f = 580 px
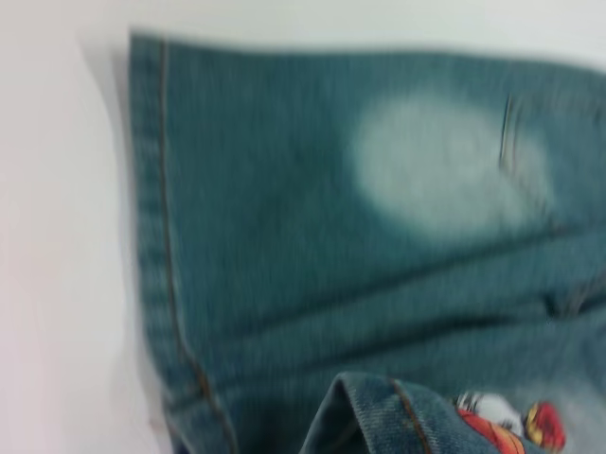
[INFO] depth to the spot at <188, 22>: 12.7 in
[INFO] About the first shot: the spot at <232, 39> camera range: 13.0 in
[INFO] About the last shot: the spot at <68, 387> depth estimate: 8.6 in
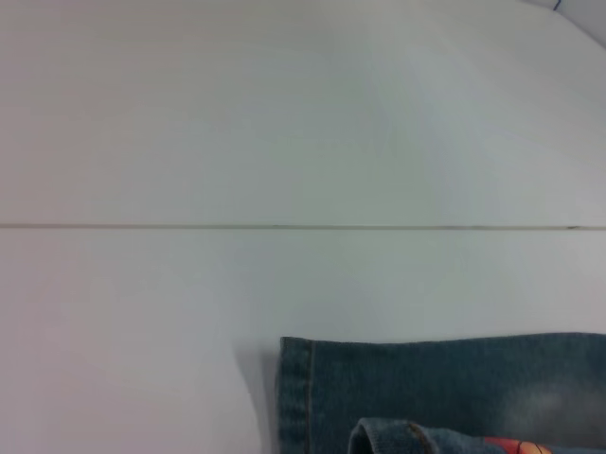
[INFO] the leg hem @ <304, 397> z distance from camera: 11.4 in
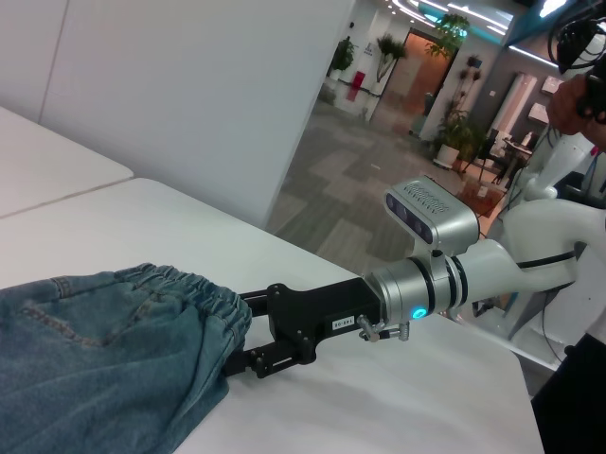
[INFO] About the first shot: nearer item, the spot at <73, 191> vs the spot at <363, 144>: the spot at <73, 191>
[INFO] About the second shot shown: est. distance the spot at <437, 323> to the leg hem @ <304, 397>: 4.6 in
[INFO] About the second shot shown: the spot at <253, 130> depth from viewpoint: 18.1 in
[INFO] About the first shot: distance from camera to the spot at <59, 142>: 10.2 in
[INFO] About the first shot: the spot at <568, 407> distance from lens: 12.5 in
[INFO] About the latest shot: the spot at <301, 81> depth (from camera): 30.3 in
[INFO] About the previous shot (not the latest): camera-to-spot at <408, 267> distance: 15.6 in
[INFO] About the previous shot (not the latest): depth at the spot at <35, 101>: 15.8 in
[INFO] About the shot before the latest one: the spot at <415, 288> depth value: 15.1 in
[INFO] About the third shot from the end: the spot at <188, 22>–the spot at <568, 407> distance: 11.7 in
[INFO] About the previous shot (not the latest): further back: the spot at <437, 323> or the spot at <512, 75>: the spot at <512, 75>
